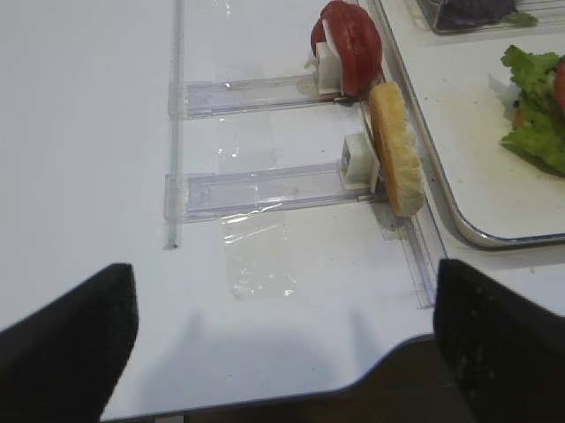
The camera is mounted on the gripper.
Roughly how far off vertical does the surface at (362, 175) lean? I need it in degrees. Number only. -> 1
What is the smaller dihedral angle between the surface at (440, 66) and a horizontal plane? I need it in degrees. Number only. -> 0
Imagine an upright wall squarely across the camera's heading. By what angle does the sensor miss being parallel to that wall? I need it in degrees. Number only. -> 60
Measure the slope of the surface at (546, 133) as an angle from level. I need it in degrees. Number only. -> 25
